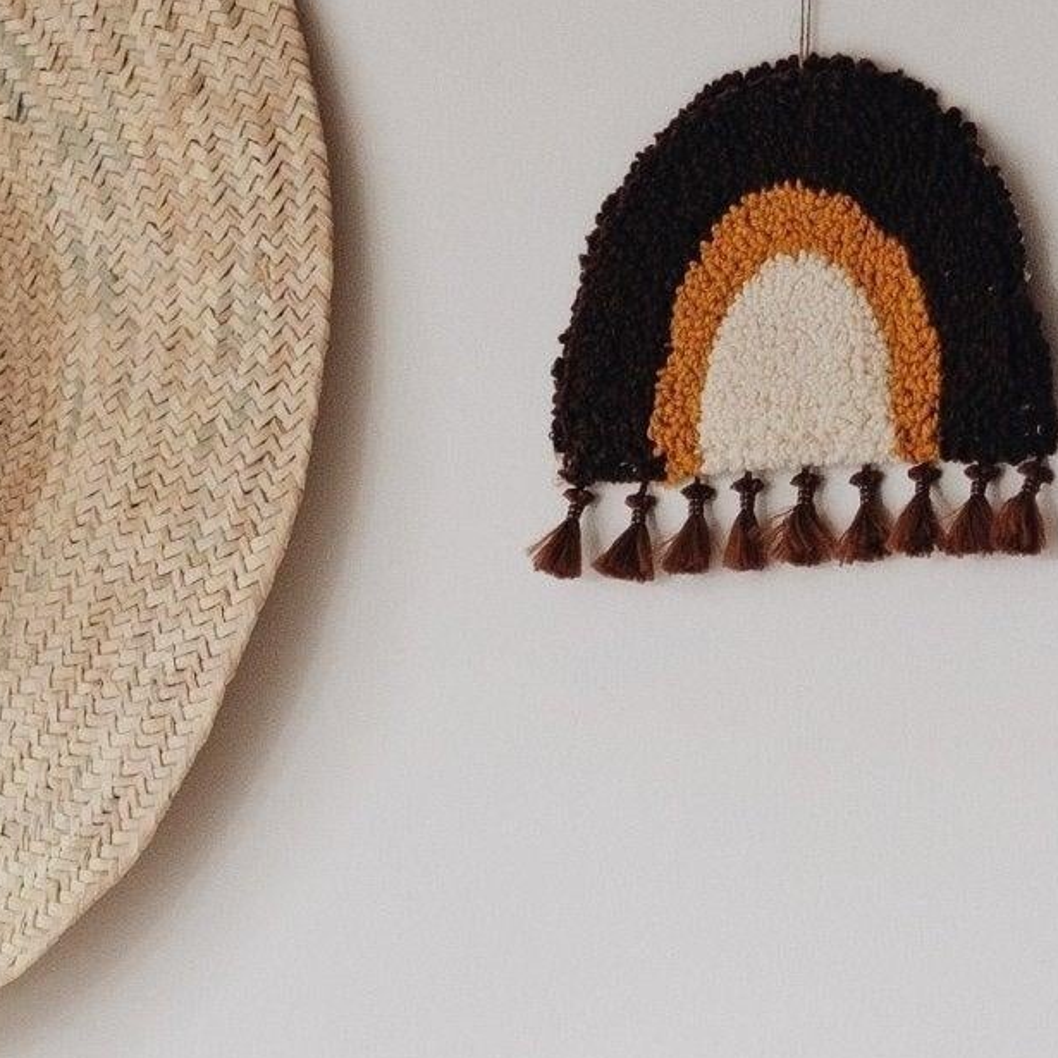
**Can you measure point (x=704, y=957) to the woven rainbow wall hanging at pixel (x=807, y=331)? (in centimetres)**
22

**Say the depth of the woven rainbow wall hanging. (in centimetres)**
176

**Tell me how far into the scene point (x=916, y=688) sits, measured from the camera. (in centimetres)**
177

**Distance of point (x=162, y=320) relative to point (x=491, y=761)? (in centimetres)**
21

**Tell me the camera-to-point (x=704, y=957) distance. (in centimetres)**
180

